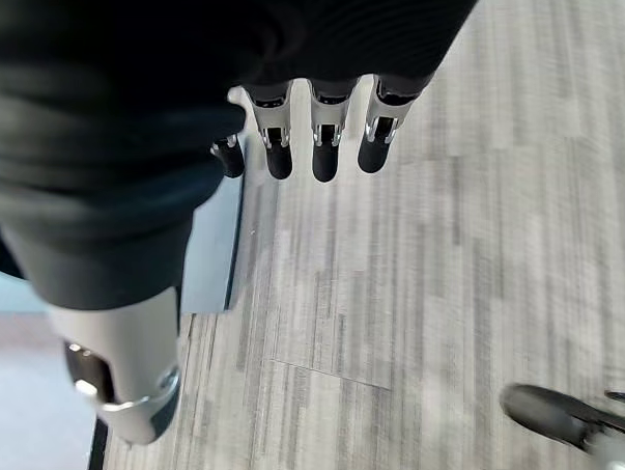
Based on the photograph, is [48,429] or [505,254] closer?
[505,254]

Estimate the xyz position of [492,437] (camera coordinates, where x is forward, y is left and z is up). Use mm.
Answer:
(550, -305, -343)

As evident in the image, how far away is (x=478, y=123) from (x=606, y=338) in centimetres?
40.2

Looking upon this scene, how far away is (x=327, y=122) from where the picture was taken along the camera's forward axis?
0.158 meters

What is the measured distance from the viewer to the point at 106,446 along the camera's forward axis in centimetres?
106.9

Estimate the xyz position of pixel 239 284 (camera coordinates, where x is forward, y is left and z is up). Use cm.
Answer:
(86.6, 19.8, -13.5)

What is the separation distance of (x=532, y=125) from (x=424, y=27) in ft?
2.061

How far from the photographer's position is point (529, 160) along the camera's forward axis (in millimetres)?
577

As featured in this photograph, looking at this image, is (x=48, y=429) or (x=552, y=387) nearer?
(x=552, y=387)

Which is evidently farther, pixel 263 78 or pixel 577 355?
pixel 577 355

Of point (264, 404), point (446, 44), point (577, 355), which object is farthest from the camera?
point (264, 404)

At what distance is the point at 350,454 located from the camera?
26.18 inches

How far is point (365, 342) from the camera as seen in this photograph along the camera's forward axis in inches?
26.63

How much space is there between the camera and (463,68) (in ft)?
2.134

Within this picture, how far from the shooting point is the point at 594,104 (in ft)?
1.787

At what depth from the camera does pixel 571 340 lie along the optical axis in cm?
51.8

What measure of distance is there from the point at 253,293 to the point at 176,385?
2.552ft

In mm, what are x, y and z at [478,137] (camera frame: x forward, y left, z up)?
(620, -300, 176)

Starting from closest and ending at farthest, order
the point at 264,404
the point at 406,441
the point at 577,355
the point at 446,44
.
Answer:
the point at 446,44 → the point at 577,355 → the point at 406,441 → the point at 264,404

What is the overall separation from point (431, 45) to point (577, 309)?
60.3 cm

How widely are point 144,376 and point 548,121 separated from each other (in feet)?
2.280

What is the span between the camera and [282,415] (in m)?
0.756

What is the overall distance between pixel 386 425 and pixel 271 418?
0.290 metres
